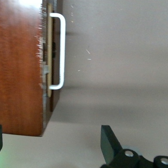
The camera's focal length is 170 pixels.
1. Where does the handle seen at <62, 51> lie vertically with respect to the gripper's line of approach, according to the wrist camera? Reply in plain English.
Relative to where the jaws point in the wrist view, the handle seen at <62, 51> is 0.074 metres up.
2. Is the handle seen at <62, 51> on the left or right of the gripper as seen in the photo? Reply in plain English.
With the gripper as reference, the handle seen at <62, 51> sits to the right.
3. how far is the handle seen at <62, 51> in front of gripper along the direction its pointing
Reply in plain English.
The axial distance from the jaws to the handle seen at <62, 51> is 0.206 metres.
